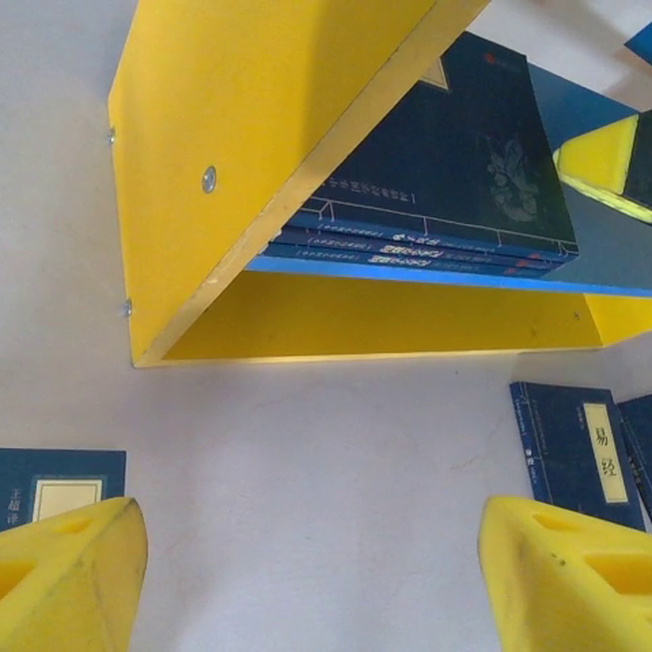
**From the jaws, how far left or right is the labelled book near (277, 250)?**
Left: 1.3 cm.

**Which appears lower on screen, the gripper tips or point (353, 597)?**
Point (353, 597).

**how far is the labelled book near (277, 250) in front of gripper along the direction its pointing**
13.3 cm.

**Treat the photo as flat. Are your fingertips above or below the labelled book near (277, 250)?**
Below.

